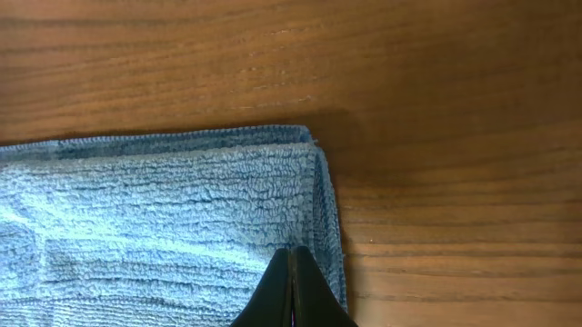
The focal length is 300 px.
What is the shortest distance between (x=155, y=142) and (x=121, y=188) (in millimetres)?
28

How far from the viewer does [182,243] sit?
0.446 feet

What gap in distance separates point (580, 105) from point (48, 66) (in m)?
0.254

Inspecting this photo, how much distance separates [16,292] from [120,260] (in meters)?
0.071

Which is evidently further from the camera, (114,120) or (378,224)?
(114,120)

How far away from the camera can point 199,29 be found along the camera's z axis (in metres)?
0.144

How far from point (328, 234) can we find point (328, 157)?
1.32 inches

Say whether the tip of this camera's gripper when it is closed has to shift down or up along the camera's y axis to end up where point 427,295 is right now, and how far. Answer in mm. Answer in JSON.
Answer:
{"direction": "down", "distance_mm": 21}

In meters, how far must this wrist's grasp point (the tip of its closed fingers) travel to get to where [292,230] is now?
0.028

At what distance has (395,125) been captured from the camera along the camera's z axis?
0.123 m

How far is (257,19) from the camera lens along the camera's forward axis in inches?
5.36

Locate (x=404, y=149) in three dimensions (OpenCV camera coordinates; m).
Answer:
(0.048, -0.005, 0.123)

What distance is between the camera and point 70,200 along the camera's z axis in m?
0.144

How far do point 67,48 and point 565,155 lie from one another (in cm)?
24.1

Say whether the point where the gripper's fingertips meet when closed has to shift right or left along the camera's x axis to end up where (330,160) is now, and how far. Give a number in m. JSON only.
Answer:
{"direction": "right", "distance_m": 0.019}

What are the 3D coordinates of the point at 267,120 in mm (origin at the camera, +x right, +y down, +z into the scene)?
(-9, -19, 137)

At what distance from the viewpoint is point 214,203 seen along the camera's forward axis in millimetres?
129

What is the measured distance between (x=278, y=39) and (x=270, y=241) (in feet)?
0.295

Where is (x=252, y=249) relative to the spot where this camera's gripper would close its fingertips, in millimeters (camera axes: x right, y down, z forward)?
(-15, 3, 31)

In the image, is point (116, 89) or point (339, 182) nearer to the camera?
point (339, 182)

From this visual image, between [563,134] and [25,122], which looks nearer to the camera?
[563,134]

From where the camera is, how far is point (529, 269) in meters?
0.113

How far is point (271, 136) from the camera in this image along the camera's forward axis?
13.4cm

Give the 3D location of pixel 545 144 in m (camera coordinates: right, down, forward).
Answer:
(0.097, -0.007, 0.111)

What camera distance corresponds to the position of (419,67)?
0.120 meters
